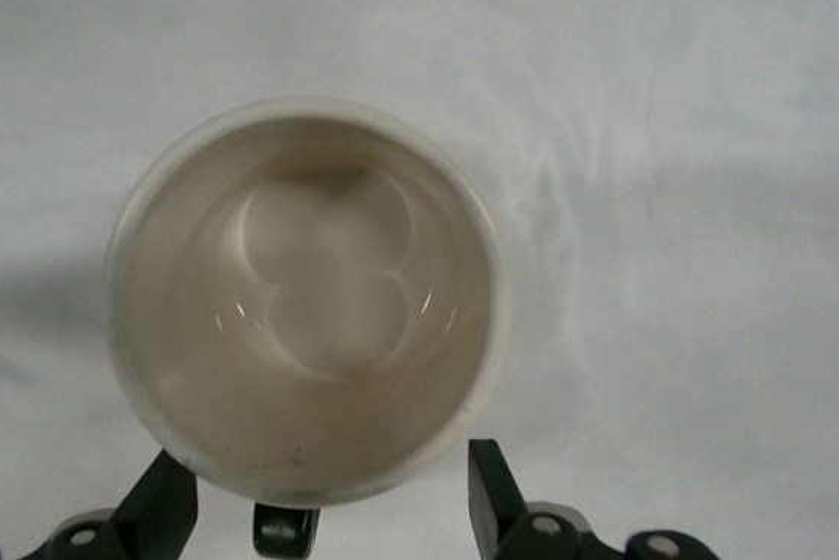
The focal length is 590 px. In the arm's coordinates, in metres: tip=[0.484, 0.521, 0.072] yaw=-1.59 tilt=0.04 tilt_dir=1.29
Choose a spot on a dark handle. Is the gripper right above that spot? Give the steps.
Dark handle: at (287, 529)
Where the gripper would land: (331, 461)
Offset right in the image ~ -0.014 m
Offset up in the image ~ -0.022 m
Image right, in the arm's axes = (cos(yaw), sin(yaw)) = (cos(-1.59), sin(-1.59)) = (-0.019, -1.000)
Image up, in the arm's axes = (-sin(yaw), cos(yaw)) = (1.000, -0.019)
Move = offset right * image right + offset up * image up = -0.014 * (-0.019, -1.000) + (-0.022) * (1.000, -0.019) = (-0.022, 0.014) m
Target = tip + move = (0.484, 0.521) + (-0.022, 0.014) = (0.462, 0.535) m
Distance to move = sqrt((-0.022)**2 + 0.014**2) = 0.026 m
Lined up (within 0.02 m)? 0.026 >= 0.02, so no
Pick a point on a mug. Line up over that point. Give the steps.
Mug: at (307, 292)
Where the gripper would land: (331, 461)
Offset right in the image ~ -0.011 m
Offset up in the image ~ 0.042 m
Image right, in the arm's axes = (cos(yaw), sin(yaw)) = (cos(-1.59), sin(-1.59)) = (-0.019, -1.000)
Image up, in the arm's axes = (-sin(yaw), cos(yaw)) = (1.000, -0.019)
Move = offset right * image right + offset up * image up = -0.011 * (-0.019, -1.000) + 0.042 * (1.000, -0.019) = (0.042, 0.010) m
Target = tip + move = (0.484, 0.521) + (0.042, 0.010) = (0.526, 0.531) m
Distance to move = sqrt(0.042**2 + 0.010**2) = 0.043 m
Lined up to begin with (within 0.02 m)? 0.043 >= 0.02, so no
